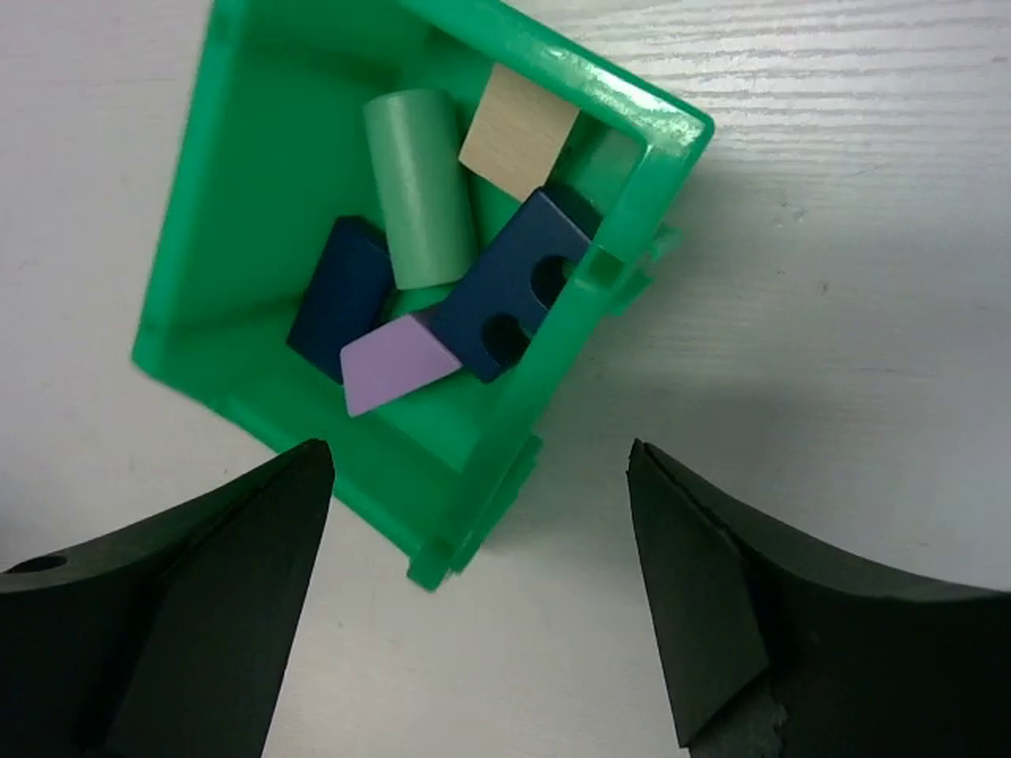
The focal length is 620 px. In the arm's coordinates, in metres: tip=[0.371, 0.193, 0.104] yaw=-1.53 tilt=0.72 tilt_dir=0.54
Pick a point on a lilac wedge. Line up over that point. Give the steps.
Lilac wedge: at (395, 362)
Going straight down, the gripper lands at: (493, 446)
Error right in the image ≈ -0.058 m
Error up in the image ≈ 0.005 m
Image right, in the arm's axes = (cos(yaw), sin(yaw)) = (cos(-1.53), sin(-1.53)) = (0.041, -0.999)
Image up, in the arm's axes = (-sin(yaw), cos(yaw)) = (0.999, 0.041)
Move = error right × image right + error up × image up = -0.058 × (0.041, -0.999) + 0.005 × (0.999, 0.041) = (0.003, 0.058) m
Target = tip + move = (0.371, 0.193) + (0.003, 0.058) = (0.374, 0.251) m
Distance to move = √(0.003² + 0.058²) = 0.058 m
Lined up before the move (within 0.02 m)? 0.058 ≥ 0.02, so no
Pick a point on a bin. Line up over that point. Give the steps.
Bin: at (237, 370)
Going straight down, the gripper lands at: (493, 446)
Error right in the image ≈ -0.120 m
Error up in the image ≈ -0.001 m
Image right, in the arm's axes = (cos(yaw), sin(yaw)) = (cos(-1.53), sin(-1.53)) = (0.041, -0.999)
Image up, in the arm's axes = (-sin(yaw), cos(yaw)) = (0.999, 0.041)
Move = error right × image right + error up × image up = -0.120 × (0.041, -0.999) + (-0.001) × (0.999, 0.041) = (-0.006, 0.120) m
Target = tip + move = (0.371, 0.193) + (-0.006, 0.120) = (0.365, 0.313) m
Distance to move = √((-0.006)² + 0.120²) = 0.120 m
Lined up before the move (within 0.02 m)? 0.120 ≥ 0.02, so no
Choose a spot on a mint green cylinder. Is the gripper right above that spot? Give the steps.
Mint green cylinder: at (419, 187)
Going straight down, the gripper lands at: (493, 446)
Error right in the image ≈ -0.045 m
Error up in the image ≈ 0.064 m
Image right, in the arm's axes = (cos(yaw), sin(yaw)) = (cos(-1.53), sin(-1.53)) = (0.041, -0.999)
Image up, in the arm's axes = (-sin(yaw), cos(yaw)) = (0.999, 0.041)
Move = error right × image right + error up × image up = -0.045 × (0.041, -0.999) + 0.064 × (0.999, 0.041) = (0.062, 0.048) m
Target = tip + move = (0.371, 0.193) + (0.062, 0.048) = (0.433, 0.241) m
Distance to move = √(0.062² + 0.048²) = 0.078 m
Lined up (within 0.02 m)? 0.078 ≥ 0.02, so no
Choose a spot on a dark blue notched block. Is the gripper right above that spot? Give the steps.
Dark blue notched block: at (514, 285)
Going straight down, the gripper lands at: (493, 446)
Error right in the image ≈ -0.013 m (as if seen from straight overhead; perspective puts the point's pixel right of the landing spot)
Error up in the image ≈ 0.036 m
Image right, in the arm's axes = (cos(yaw), sin(yaw)) = (cos(-1.53), sin(-1.53)) = (0.041, -0.999)
Image up, in the arm's axes = (-sin(yaw), cos(yaw)) = (0.999, 0.041)
Move = error right × image right + error up × image up = -0.013 × (0.041, -0.999) + 0.036 × (0.999, 0.041) = (0.035, 0.014) m
Target = tip + move = (0.371, 0.193) + (0.035, 0.014) = (0.406, 0.207) m
Distance to move = √(0.035² + 0.014²) = 0.038 m
Lined up (within 0.02 m)? 0.038 ≥ 0.02, so no
